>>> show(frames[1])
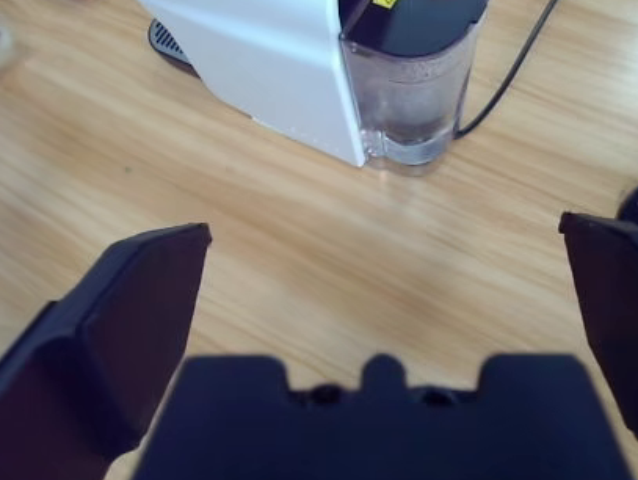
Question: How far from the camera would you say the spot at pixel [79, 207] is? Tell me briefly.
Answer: Maybe 19 inches.

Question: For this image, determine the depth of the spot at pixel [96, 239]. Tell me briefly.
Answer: Roughly 18 inches.

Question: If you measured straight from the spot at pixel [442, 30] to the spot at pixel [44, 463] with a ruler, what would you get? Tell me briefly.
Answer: roughly 11 inches

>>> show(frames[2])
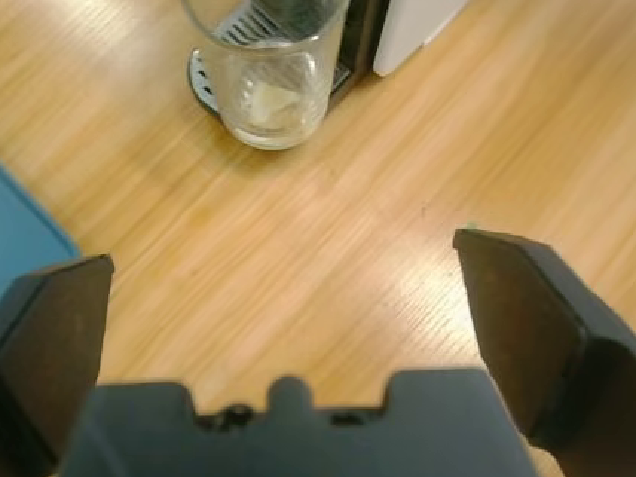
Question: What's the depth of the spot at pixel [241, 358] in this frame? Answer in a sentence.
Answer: I'd estimate 10 inches.

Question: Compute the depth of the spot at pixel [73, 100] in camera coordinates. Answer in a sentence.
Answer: It's about 11 inches away.

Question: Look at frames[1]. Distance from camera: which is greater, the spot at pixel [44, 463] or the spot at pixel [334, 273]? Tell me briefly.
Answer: Probably the spot at pixel [334, 273].

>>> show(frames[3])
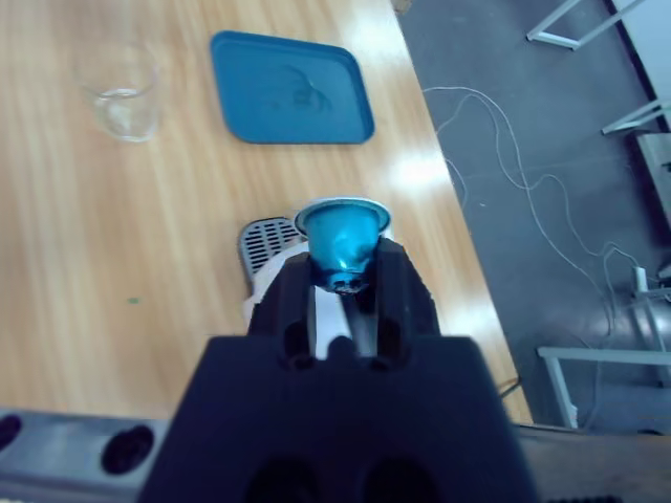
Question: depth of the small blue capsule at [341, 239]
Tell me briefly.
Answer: Approximately 4 inches.

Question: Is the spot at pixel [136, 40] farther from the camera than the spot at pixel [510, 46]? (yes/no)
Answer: No.

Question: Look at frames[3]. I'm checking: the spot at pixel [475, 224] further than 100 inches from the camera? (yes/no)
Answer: No.

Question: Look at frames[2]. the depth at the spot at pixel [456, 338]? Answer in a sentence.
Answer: The camera is 10 inches from the spot at pixel [456, 338].

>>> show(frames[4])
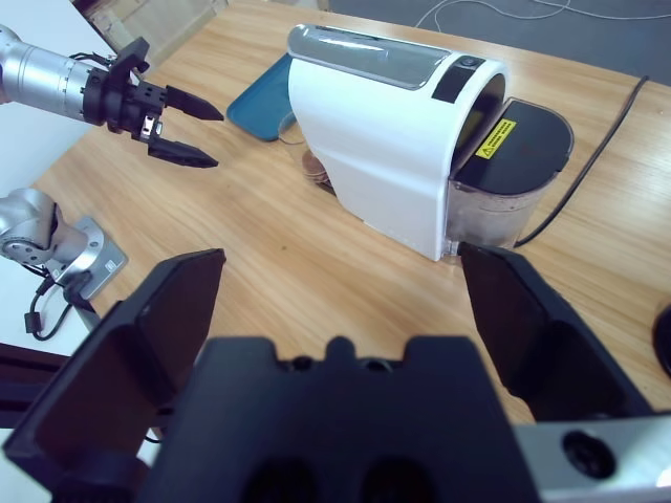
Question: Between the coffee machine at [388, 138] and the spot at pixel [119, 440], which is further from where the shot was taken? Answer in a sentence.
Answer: The more distant is the coffee machine at [388, 138].

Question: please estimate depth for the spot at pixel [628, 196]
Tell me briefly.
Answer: 15 inches.

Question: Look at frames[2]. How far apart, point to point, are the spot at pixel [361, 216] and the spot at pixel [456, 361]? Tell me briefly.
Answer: Around 4 inches.

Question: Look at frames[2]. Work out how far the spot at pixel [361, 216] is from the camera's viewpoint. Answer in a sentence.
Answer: I'd say 11 inches.

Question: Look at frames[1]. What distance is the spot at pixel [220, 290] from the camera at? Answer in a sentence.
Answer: The spot at pixel [220, 290] sits about 17 inches away.

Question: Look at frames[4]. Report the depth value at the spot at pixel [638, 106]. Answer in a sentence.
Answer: Its depth is about 17 inches.

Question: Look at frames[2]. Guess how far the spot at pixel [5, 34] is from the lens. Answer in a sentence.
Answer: It's roughly 12 inches from the lens.

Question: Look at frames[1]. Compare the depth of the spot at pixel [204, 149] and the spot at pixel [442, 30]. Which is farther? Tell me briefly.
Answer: Probably the spot at pixel [204, 149].

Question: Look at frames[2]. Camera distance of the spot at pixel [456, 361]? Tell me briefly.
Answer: Roughly 10 inches from the viewpoint.

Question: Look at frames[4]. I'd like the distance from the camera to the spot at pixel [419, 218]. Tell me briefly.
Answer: Approximately 13 inches.

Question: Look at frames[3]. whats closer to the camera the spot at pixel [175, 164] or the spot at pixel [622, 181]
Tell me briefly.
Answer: Looks like the spot at pixel [175, 164].

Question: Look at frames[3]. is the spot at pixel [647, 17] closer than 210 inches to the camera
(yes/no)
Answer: Yes.

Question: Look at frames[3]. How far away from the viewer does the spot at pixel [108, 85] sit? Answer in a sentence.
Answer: The depth is 14 inches.

